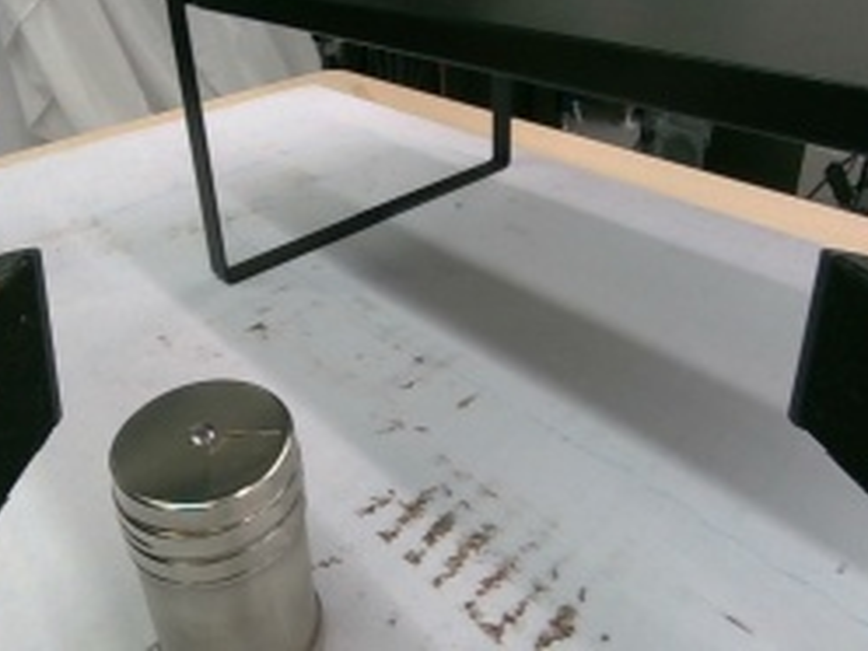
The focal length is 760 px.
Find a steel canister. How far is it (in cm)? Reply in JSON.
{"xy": [208, 456], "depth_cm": 16.1}
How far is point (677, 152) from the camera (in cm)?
154.6
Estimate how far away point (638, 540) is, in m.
0.228
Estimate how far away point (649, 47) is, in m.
0.168
